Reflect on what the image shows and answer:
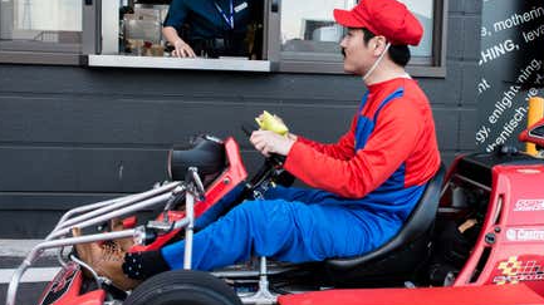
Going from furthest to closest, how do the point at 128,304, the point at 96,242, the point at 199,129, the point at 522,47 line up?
the point at 522,47 > the point at 199,129 > the point at 96,242 > the point at 128,304

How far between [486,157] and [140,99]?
9.85 ft

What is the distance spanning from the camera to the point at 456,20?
623cm

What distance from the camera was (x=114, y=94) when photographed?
19.6 ft

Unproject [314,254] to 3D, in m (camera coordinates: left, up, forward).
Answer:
(-0.18, -0.42, 3.33)

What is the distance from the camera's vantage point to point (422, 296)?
10.2 ft

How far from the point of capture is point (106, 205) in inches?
139

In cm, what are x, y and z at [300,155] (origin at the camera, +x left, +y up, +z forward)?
(-12, -1, 327)

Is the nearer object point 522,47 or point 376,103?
point 376,103

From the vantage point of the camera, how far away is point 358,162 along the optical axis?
10.9 ft

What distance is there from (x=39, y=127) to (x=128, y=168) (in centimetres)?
70

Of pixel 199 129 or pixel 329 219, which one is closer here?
pixel 329 219

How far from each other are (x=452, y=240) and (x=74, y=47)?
3.48m

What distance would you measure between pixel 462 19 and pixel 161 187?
366 centimetres

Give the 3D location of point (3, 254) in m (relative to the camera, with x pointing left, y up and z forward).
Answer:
(1.79, -0.68, 5.45)

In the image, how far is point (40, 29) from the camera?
238 inches

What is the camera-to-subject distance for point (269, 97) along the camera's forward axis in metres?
6.10

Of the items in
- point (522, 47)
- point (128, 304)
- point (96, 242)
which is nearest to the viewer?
point (128, 304)

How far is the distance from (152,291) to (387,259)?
103cm

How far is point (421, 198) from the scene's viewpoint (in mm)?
3450

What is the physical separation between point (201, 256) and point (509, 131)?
483 centimetres

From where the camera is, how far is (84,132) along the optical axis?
5970 millimetres

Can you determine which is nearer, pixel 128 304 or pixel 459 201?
pixel 128 304
